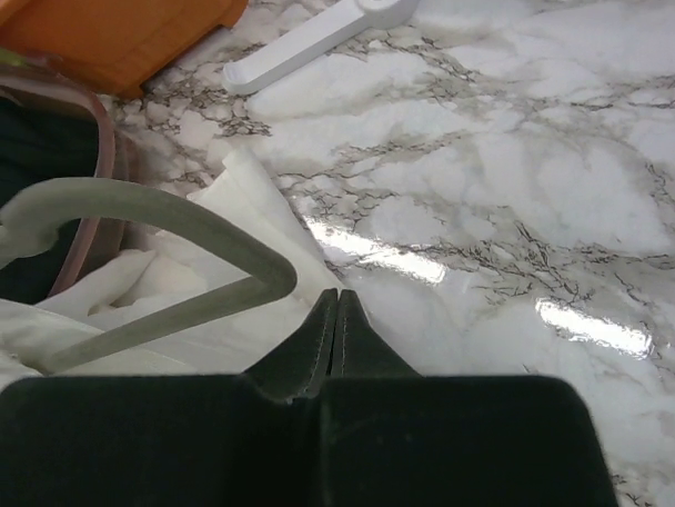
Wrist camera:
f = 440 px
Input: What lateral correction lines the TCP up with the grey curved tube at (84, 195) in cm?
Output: left: 5.7
